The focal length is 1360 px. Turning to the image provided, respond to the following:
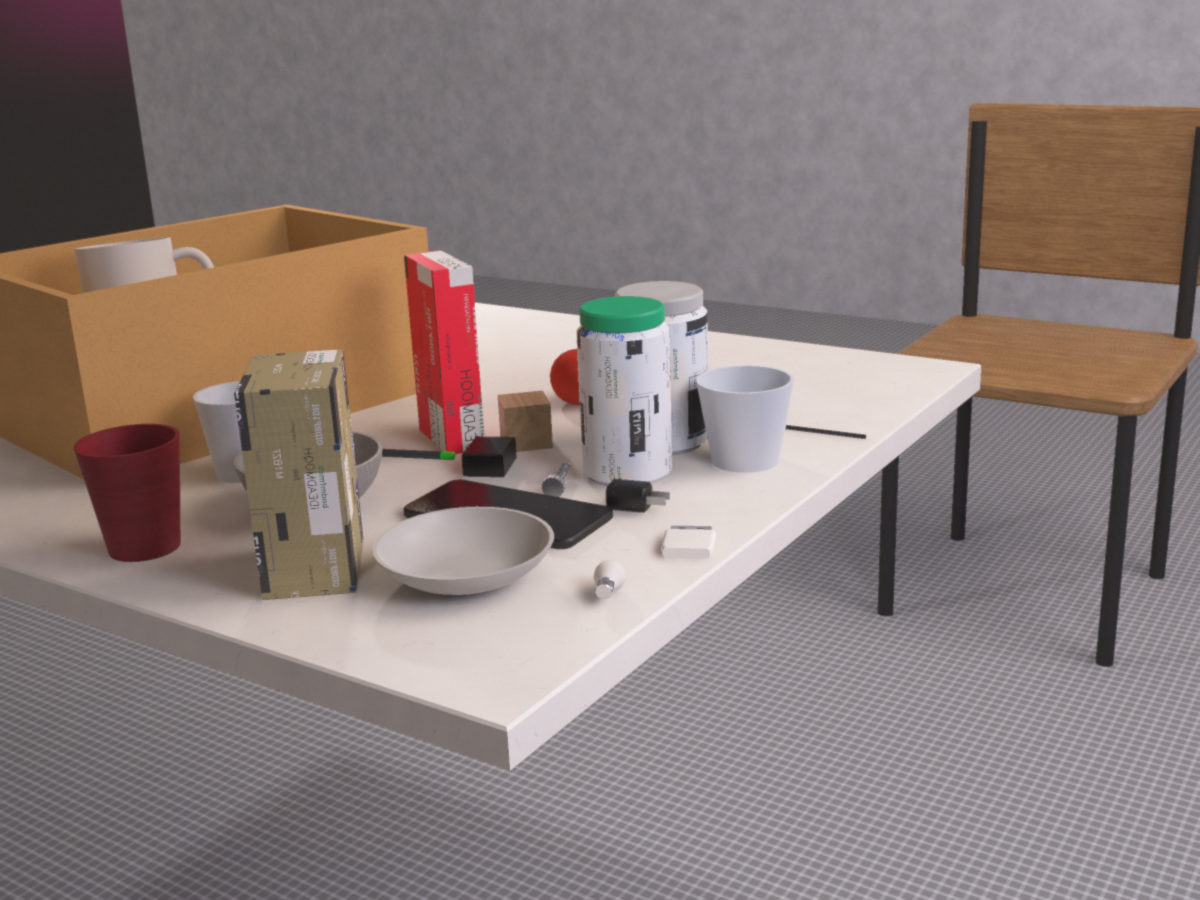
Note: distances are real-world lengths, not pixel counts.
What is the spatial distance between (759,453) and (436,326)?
30.5cm

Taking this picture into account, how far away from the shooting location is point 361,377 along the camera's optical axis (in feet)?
4.500

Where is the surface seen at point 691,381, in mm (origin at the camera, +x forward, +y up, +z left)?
(1197, 60, -80)

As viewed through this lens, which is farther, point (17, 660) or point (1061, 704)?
point (17, 660)

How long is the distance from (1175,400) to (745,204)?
231.0cm

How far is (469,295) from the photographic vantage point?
1204 millimetres

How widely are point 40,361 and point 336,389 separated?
0.424m

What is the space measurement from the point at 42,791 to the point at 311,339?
3.498ft

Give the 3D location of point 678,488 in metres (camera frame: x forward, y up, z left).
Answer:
(1.141, -0.032, -0.066)

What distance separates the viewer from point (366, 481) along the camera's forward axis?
1102mm

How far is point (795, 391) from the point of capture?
1.381 metres

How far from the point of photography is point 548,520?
41.93 inches

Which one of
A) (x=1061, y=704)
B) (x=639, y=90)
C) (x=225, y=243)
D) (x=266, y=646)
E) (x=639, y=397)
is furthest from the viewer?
(x=639, y=90)

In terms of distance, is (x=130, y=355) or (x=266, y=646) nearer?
(x=266, y=646)

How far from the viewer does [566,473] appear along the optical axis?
1159mm

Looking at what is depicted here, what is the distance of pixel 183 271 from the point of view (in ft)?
4.860

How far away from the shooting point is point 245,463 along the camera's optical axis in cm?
93.3
